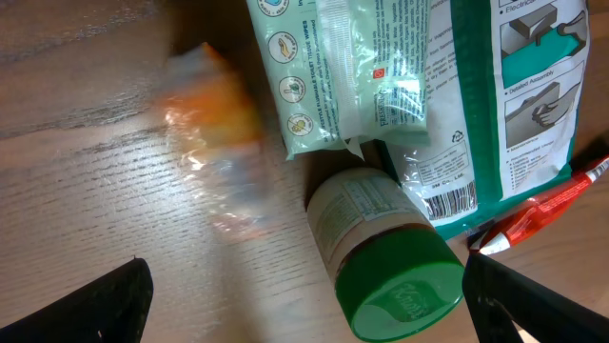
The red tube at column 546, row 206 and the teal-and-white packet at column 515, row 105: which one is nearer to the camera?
The teal-and-white packet

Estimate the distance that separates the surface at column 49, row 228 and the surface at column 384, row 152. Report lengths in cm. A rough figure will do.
20cm

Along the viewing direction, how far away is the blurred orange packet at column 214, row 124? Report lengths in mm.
161mm

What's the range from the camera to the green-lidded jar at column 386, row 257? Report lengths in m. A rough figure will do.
0.15m

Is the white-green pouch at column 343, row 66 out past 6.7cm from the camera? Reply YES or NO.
YES

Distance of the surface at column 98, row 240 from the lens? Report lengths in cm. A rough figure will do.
19cm

